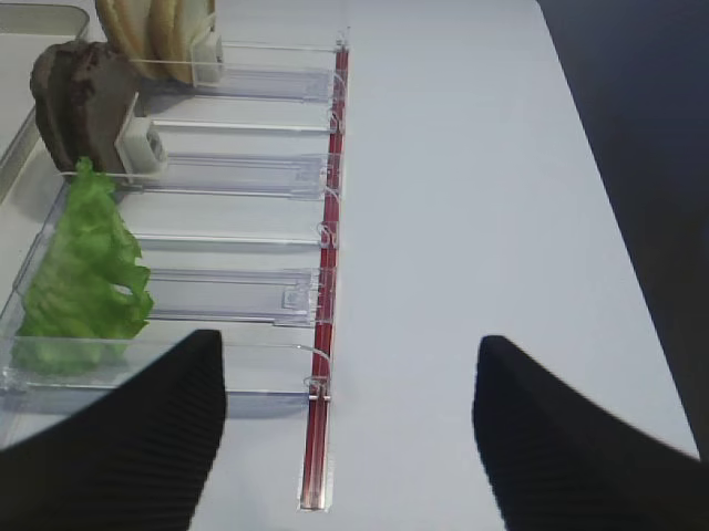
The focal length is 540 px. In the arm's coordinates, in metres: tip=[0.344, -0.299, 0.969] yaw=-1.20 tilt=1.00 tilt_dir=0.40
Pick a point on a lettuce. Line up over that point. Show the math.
Lettuce: at (86, 292)
Spot straight below the gripper: (372, 510)
Gap right in the image ≈ -0.141 m
Gap up in the image ≈ 0.092 m
Image right, in the arm's axes = (cos(yaw), sin(yaw)) = (cos(-1.20), sin(-1.20)) = (0.362, -0.932)
Image up, in the arm's axes = (-sin(yaw), cos(yaw)) = (0.932, 0.362)
Move = gap right · image right + gap up · image up = -0.141 · (0.362, -0.932) + 0.092 · (0.932, 0.362) = (0.035, 0.165) m
Goal = tip + move = (0.344, -0.299) + (0.035, 0.165) = (0.379, -0.134) m
Length of the move = √(0.035² + 0.165²) = 0.169 m
Lined up to begin with (within 0.02 m)? 0.169 ≥ 0.02, so no
